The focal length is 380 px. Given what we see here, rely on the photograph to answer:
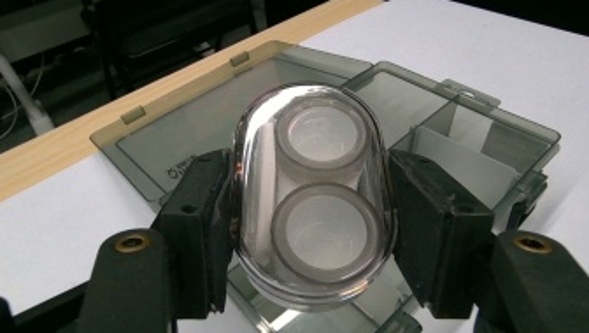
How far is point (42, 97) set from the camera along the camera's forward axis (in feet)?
5.25

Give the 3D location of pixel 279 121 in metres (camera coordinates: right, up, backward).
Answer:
(-0.004, 0.011, -0.096)

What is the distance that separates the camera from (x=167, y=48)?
0.98 m

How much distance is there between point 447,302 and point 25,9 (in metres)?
1.64

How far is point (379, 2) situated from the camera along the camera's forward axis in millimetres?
509

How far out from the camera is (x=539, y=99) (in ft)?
1.03

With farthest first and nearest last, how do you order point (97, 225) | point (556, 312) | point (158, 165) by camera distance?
1. point (158, 165)
2. point (97, 225)
3. point (556, 312)

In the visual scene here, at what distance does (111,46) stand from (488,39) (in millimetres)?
924

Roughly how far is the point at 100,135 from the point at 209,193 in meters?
0.27

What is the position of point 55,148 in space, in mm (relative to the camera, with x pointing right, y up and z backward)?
(-219, 17, -341)

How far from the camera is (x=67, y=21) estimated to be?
130.0 cm

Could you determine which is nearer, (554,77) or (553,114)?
(553,114)

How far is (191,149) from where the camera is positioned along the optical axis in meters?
0.29

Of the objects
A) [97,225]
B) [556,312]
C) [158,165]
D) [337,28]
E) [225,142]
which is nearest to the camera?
[556,312]

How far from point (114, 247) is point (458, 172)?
0.20m

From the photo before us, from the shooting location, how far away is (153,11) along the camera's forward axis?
3.504 feet

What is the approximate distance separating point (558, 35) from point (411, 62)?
0.15m

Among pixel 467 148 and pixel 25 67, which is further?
pixel 25 67

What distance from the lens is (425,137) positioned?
0.23 meters

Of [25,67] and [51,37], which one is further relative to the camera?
[25,67]

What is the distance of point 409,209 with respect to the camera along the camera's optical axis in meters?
0.09

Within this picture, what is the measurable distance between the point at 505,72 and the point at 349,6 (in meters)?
0.23

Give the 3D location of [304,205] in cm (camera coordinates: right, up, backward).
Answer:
(0.2, -0.9, -8.7)
